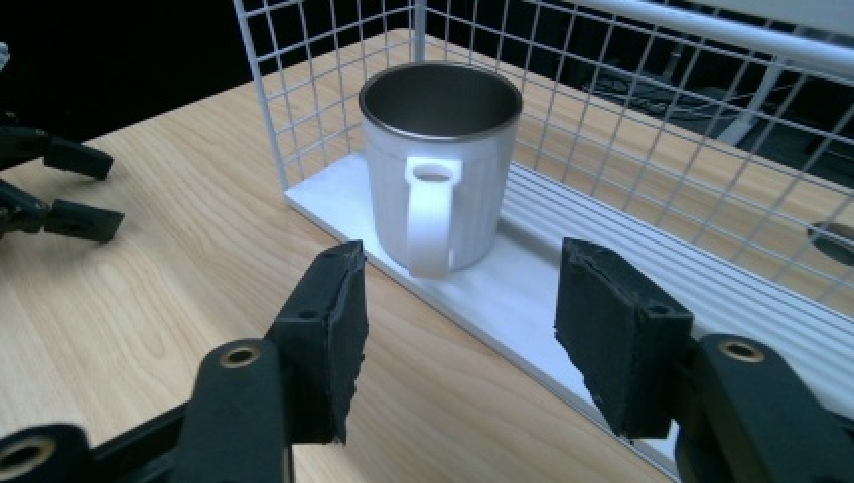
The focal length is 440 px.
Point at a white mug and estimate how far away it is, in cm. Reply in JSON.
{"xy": [440, 105], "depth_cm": 27.7}
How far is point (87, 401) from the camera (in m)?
0.232
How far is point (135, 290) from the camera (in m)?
0.285
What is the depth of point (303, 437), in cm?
7.6
